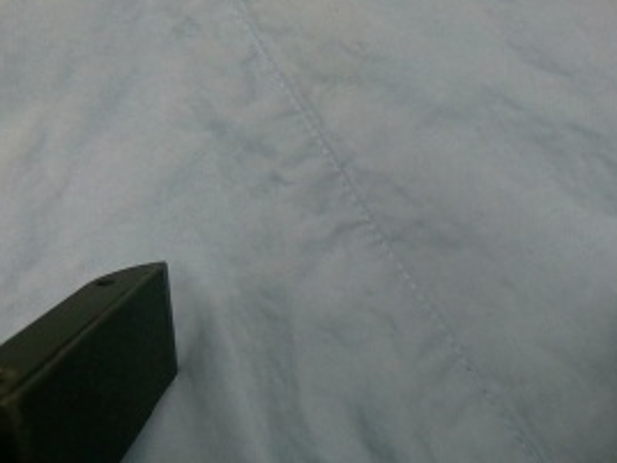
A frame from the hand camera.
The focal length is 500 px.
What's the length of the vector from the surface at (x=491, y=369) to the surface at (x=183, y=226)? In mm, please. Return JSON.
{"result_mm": 98}
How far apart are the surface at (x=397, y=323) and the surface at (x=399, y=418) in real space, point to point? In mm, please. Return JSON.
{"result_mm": 26}
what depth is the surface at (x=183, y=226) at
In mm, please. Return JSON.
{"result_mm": 158}
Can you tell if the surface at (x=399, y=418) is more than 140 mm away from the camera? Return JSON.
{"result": false}
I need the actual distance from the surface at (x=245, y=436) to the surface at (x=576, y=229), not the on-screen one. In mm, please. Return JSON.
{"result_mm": 101}
